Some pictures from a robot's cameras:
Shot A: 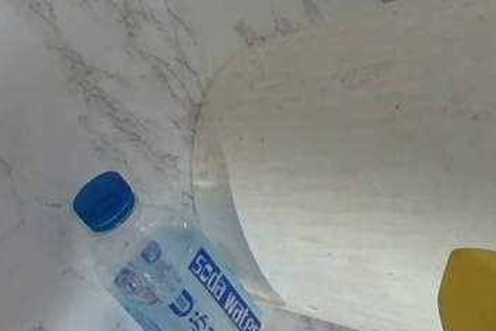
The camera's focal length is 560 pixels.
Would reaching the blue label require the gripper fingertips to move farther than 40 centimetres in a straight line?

no

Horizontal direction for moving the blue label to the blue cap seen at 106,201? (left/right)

left

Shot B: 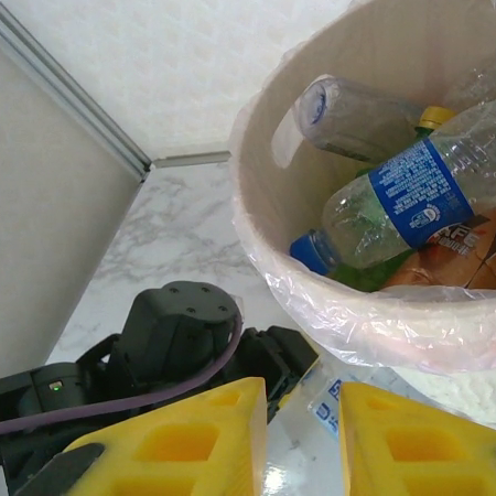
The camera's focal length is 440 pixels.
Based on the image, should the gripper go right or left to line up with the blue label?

right

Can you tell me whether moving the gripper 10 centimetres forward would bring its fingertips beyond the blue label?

no

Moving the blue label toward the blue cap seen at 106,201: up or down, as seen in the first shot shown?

up

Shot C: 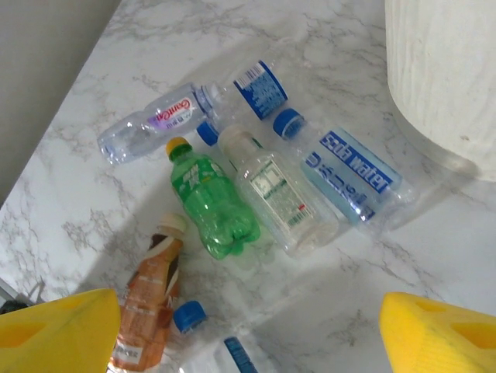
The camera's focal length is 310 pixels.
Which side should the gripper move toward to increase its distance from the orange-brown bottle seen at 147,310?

right

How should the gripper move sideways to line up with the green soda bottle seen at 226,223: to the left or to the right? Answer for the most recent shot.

left

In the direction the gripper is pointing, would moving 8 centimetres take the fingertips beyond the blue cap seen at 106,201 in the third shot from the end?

no

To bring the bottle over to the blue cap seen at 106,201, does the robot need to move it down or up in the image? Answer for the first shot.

up

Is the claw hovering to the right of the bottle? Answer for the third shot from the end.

yes

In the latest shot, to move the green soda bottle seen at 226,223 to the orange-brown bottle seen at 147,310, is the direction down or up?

down

